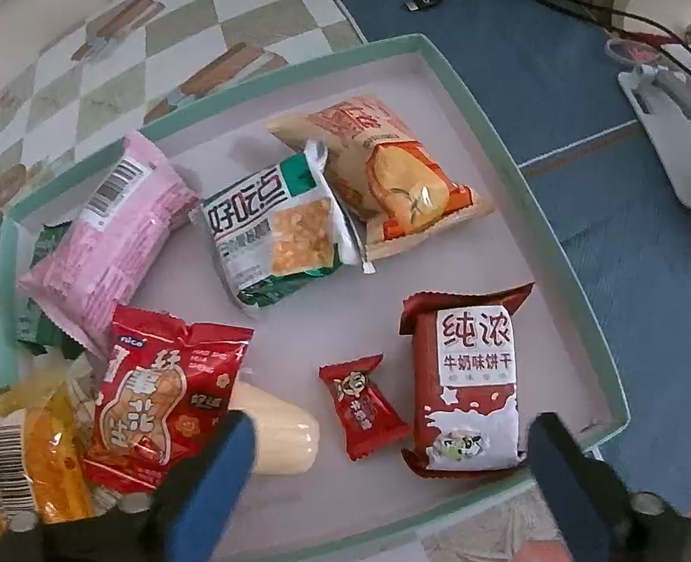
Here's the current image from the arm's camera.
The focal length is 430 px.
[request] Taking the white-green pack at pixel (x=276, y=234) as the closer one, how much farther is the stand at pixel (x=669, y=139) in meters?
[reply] 0.032 meters
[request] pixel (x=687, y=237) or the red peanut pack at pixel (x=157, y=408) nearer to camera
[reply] the red peanut pack at pixel (x=157, y=408)
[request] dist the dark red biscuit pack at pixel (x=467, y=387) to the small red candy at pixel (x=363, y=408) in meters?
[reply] 0.044 meters
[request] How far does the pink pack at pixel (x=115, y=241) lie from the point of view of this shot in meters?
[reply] 0.180 meters
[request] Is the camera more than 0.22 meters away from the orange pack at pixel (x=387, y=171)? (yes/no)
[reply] no
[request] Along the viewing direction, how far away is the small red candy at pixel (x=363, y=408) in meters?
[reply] 0.170 meters
